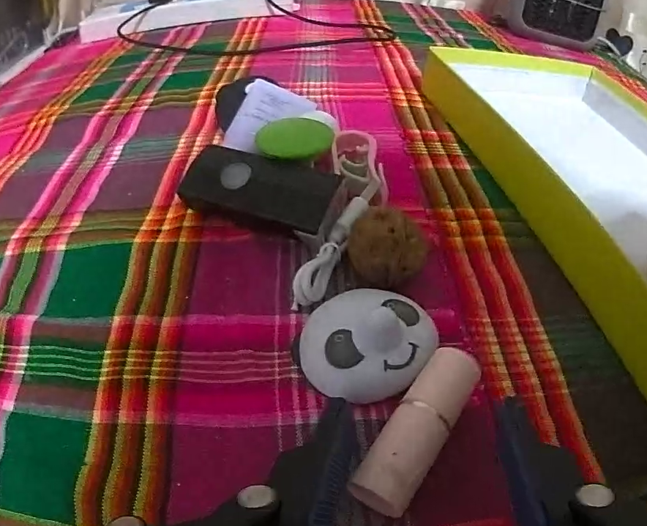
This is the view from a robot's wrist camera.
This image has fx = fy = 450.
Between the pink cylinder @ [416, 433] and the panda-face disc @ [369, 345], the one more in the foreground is the pink cylinder.
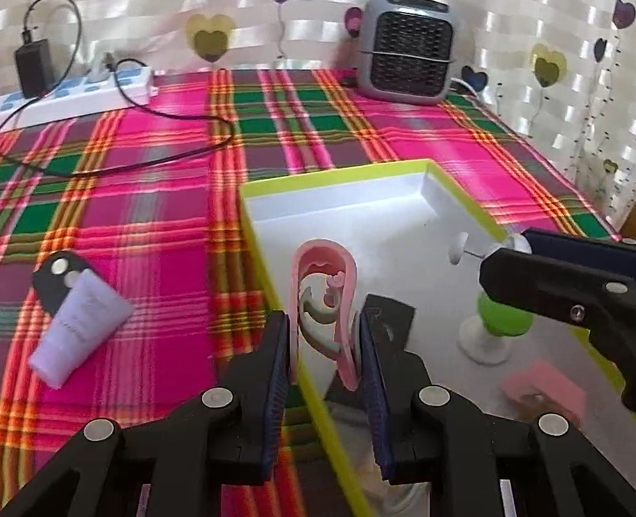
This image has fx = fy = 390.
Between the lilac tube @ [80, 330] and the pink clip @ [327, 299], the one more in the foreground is the pink clip.
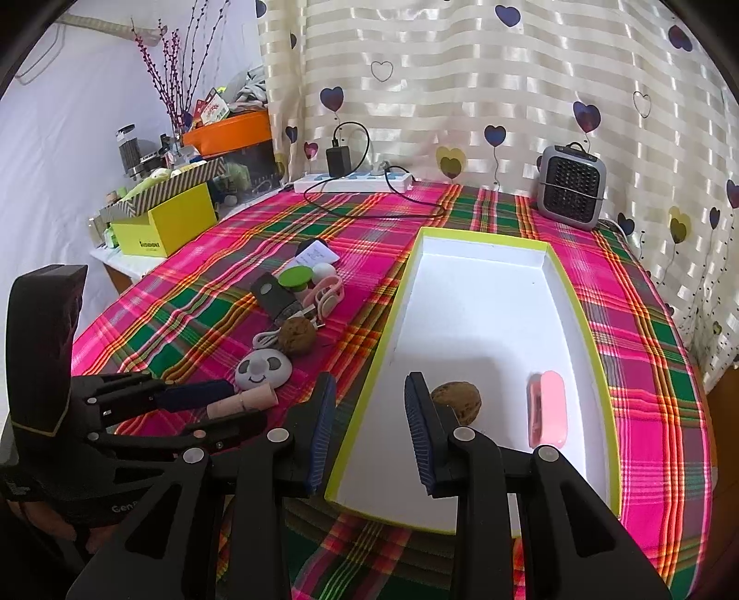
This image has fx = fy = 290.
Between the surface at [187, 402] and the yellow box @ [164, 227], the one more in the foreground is the surface at [187, 402].
